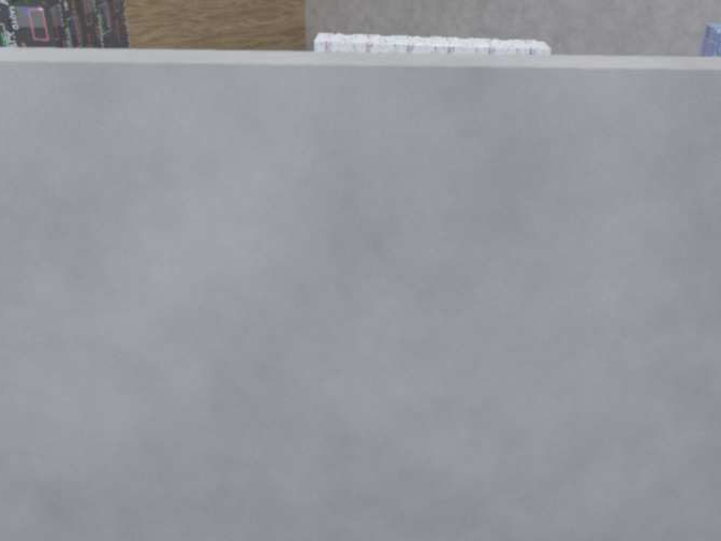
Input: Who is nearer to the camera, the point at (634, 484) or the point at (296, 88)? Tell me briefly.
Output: The point at (296, 88) is closer.
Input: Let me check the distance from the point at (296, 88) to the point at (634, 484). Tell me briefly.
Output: Looks like 22.9 centimetres.
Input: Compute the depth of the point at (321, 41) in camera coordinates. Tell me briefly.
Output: Depth: 89.8 centimetres.
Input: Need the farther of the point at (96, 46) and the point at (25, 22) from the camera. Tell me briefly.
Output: The point at (96, 46) is farther.
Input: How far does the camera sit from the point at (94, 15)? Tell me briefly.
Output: It's about 73.3 centimetres away.
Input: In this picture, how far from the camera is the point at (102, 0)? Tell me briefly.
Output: The point at (102, 0) sits about 75.1 centimetres away.
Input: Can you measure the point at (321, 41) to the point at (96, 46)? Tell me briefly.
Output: Somewhere around 27.9 centimetres.
